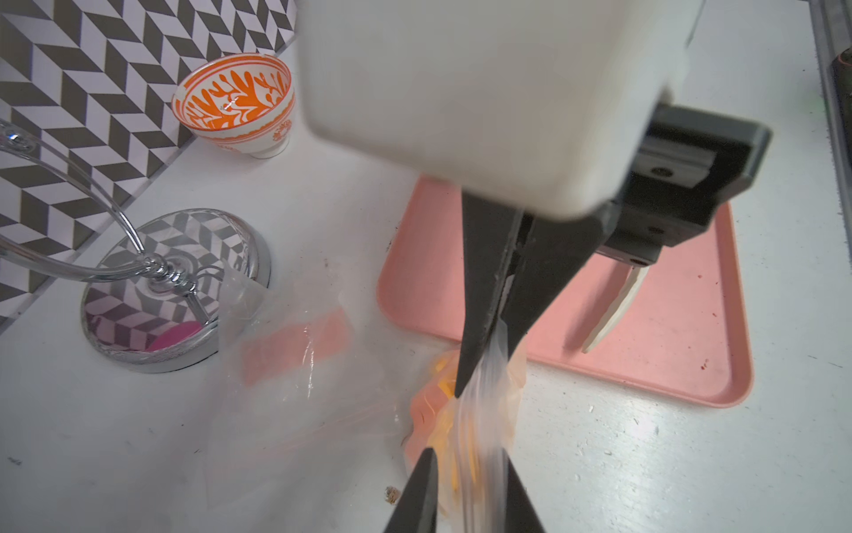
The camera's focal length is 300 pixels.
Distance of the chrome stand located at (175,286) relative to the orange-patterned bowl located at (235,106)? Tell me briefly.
21.3cm
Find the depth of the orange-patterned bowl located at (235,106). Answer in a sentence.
The camera is 34.8cm from the orange-patterned bowl located at (235,106).
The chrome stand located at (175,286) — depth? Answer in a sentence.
That's 26.5cm.
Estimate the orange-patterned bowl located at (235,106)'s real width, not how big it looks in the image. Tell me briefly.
About 12.1cm, judging by the image.
